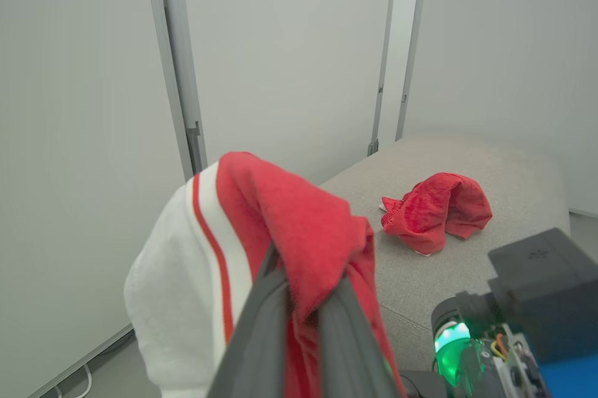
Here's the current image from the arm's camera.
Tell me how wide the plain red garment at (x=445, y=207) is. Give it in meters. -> 0.099 meters.
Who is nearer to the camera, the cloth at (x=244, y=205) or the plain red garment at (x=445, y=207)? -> The cloth.
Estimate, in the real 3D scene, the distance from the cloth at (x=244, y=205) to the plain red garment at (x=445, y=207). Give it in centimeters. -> 43.2 centimeters.
